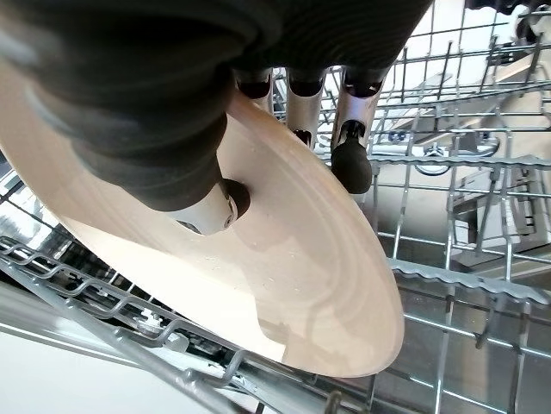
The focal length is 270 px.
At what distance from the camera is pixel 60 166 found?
0.578 feet

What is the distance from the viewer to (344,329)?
0.16m

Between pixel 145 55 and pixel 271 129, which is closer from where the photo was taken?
pixel 145 55

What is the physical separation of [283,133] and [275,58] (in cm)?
1.9

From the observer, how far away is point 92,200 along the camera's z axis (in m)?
0.20

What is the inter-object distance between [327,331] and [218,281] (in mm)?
94

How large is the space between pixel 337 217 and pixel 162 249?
0.17 meters

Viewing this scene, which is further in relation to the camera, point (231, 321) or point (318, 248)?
point (231, 321)

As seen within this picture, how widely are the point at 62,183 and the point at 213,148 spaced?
0.17 meters

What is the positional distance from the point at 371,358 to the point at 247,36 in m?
0.16

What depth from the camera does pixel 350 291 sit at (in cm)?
13.9

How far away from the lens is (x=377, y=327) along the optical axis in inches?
5.34

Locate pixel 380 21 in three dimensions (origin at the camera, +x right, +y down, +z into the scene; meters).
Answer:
(0.029, -0.048, 0.066)

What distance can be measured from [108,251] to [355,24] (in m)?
0.23

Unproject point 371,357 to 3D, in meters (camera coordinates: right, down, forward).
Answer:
(0.060, 0.075, 0.150)

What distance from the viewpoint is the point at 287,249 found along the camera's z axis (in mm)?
156

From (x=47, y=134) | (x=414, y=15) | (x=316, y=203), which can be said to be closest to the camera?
(x=414, y=15)

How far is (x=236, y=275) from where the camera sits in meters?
0.21

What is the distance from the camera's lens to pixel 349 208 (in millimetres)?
90

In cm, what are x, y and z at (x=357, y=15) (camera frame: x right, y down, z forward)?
(2.2, -4.8, 6.4)

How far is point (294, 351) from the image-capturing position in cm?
19.9

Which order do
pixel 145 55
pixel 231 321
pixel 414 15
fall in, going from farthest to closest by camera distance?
pixel 231 321 > pixel 414 15 > pixel 145 55
